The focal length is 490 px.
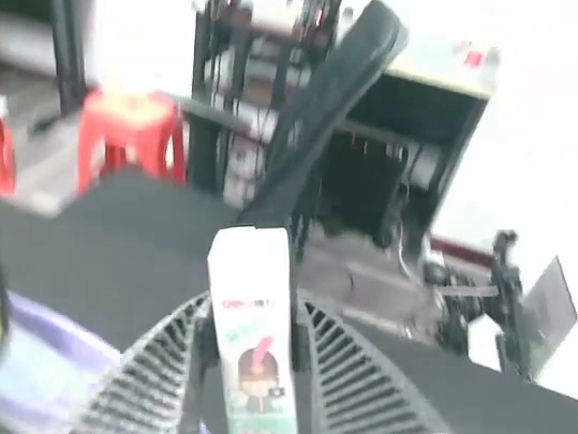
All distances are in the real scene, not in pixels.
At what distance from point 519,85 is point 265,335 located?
67.52 inches

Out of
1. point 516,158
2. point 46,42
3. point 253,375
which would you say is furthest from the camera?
point 46,42

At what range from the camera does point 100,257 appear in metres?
0.524

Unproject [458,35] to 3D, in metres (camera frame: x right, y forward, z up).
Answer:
(0.557, 1.616, 0.596)

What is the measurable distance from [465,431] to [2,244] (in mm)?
499

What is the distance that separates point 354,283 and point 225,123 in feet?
3.018

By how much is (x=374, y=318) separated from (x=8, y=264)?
53.87 inches

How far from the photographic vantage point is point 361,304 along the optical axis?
1.738m

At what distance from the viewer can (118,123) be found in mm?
1499

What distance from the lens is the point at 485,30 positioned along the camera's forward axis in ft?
5.156

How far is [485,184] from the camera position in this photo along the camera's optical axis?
180.6 centimetres

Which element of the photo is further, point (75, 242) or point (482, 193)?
point (482, 193)

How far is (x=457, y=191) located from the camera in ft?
6.140

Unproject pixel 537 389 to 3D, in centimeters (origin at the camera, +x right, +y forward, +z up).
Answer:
(24.9, 48.8, -17.3)

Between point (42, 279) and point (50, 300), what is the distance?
32mm

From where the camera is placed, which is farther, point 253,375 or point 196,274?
point 196,274

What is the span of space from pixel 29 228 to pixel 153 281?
162 millimetres

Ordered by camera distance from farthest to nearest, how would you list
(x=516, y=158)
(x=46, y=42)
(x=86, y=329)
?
1. (x=46, y=42)
2. (x=516, y=158)
3. (x=86, y=329)

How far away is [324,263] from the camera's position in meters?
1.892

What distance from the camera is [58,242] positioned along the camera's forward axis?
53.2cm

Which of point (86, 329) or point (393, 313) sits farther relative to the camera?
point (393, 313)

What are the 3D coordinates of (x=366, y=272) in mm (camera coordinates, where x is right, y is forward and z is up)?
(300, 1884, -217)

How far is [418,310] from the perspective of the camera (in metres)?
1.763
